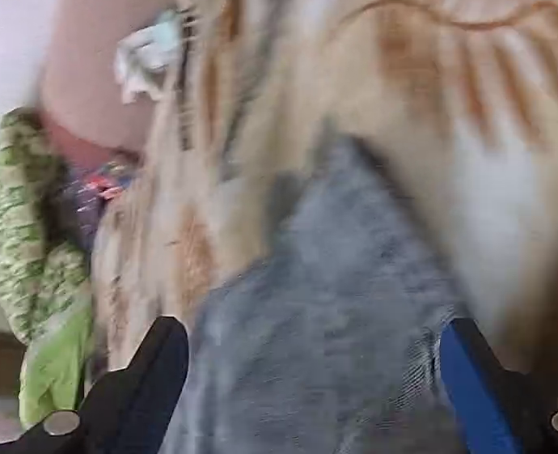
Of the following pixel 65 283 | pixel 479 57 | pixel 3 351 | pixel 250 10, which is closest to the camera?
pixel 479 57

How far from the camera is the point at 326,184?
21.6cm

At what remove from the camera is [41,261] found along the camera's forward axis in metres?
0.923

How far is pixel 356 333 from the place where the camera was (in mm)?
195

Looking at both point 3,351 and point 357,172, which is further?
point 3,351

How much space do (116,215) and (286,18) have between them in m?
0.631

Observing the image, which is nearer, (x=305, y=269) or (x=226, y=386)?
(x=305, y=269)

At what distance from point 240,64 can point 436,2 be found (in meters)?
0.233

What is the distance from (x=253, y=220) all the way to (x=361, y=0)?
13.8cm

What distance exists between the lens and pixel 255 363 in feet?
0.858

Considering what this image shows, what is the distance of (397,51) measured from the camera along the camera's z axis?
0.200m

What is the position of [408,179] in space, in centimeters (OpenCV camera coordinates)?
(5.1, -1.8, 18.9)

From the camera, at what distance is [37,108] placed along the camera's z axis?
0.968 meters

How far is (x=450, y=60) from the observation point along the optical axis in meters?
0.171

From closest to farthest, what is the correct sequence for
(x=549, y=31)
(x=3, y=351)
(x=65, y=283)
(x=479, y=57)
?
1. (x=549, y=31)
2. (x=479, y=57)
3. (x=65, y=283)
4. (x=3, y=351)

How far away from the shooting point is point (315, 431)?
0.684ft

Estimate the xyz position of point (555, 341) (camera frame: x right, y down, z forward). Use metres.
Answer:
(0.079, 0.034, 0.125)

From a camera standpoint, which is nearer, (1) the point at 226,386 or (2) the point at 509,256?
(2) the point at 509,256

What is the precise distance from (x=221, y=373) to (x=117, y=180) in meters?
0.636

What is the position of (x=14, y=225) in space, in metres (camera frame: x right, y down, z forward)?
(-0.528, 0.005, 0.890)

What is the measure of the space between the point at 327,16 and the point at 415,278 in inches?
6.57

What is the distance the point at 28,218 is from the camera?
892 millimetres

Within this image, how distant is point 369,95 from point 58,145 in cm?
80.9
